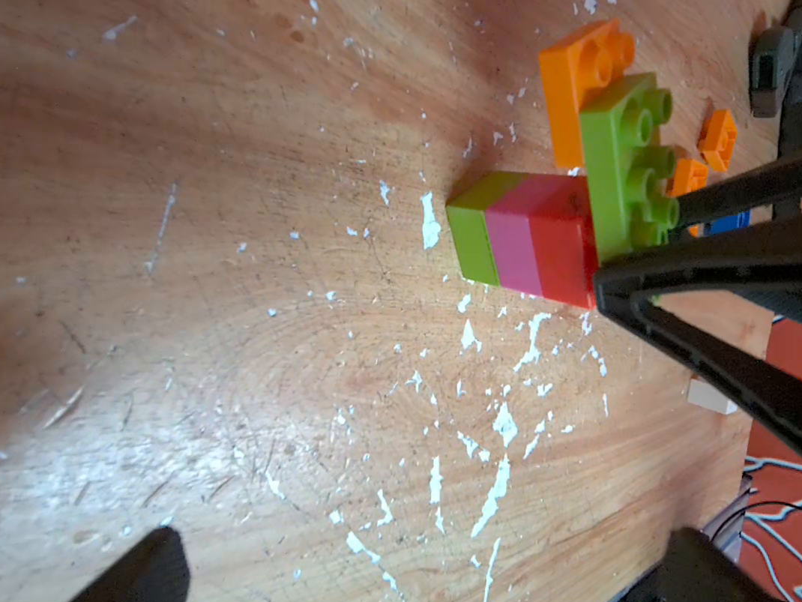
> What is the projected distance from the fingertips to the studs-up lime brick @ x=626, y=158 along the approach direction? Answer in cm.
8.3 cm.
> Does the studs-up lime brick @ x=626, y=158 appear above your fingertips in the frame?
Yes.
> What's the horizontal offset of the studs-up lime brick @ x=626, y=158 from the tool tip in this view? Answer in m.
0.060 m right.
